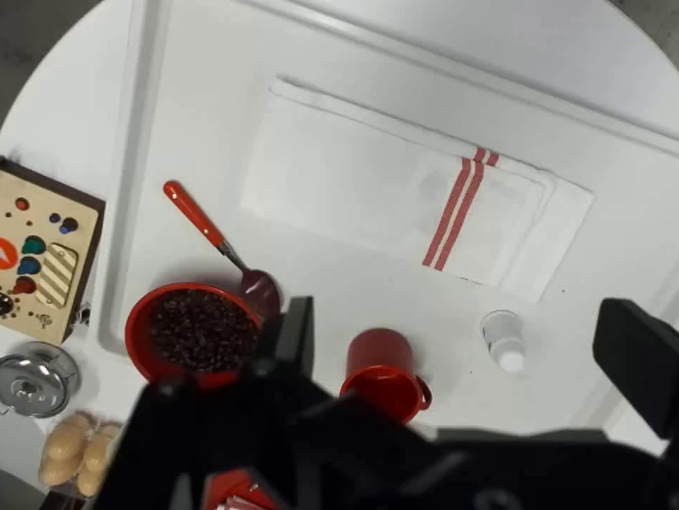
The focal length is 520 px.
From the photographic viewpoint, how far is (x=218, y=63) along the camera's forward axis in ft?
1.69

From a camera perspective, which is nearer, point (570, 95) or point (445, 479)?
point (445, 479)

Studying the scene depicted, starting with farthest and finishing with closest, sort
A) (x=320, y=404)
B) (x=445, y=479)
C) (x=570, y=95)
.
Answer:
(x=570, y=95) > (x=320, y=404) > (x=445, y=479)

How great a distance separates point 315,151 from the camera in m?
0.54

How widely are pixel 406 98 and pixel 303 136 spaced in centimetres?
11.1

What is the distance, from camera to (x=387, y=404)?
0.57 metres

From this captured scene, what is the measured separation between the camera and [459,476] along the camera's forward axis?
77 millimetres

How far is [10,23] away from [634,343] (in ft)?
5.00

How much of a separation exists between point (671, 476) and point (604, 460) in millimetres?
15

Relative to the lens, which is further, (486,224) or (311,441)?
(486,224)

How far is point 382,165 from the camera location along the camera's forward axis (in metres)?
0.54

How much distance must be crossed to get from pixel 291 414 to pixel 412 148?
0.46 metres

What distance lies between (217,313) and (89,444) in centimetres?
28.1

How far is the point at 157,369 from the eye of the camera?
629 mm

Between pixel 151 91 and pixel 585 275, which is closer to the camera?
pixel 151 91

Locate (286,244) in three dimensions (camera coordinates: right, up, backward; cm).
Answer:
(-6.0, 1.2, -59.1)

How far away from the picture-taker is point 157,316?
61.8cm

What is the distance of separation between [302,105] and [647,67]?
1.092 ft

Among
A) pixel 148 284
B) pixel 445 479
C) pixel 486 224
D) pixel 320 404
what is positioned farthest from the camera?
pixel 148 284

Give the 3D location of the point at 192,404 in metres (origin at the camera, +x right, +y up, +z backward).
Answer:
(-0.029, -0.029, -0.103)

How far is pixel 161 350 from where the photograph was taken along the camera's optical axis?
0.64 m

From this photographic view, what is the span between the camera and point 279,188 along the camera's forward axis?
1.847ft

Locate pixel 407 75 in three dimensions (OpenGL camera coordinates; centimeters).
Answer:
(6.7, 17.6, -50.6)
